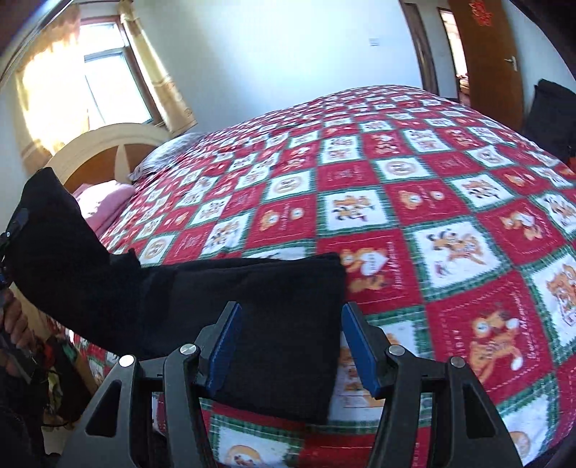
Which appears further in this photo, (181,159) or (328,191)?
(181,159)

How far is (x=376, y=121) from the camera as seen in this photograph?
531mm

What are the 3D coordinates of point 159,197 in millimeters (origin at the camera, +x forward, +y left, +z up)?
(677, 465, 180)

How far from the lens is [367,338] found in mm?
80

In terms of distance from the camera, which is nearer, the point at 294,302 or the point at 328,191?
the point at 294,302

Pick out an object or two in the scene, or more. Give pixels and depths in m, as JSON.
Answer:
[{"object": "black pants", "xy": [252, 317], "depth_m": 0.197}]

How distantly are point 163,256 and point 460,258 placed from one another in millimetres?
449

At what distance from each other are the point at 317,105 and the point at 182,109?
4.622ft

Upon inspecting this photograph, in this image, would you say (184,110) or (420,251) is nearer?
(420,251)

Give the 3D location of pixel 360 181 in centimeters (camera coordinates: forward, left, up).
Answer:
(32.8, -11.1, 10.3)

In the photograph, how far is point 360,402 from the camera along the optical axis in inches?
5.19

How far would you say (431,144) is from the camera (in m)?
0.365

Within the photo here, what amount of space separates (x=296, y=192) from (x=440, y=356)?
1.023ft

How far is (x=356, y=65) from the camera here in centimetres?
169.2

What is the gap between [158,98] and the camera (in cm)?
142.2

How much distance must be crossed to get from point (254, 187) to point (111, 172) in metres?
1.402

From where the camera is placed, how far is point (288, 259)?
25.3 cm

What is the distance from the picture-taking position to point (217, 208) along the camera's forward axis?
43.7 centimetres
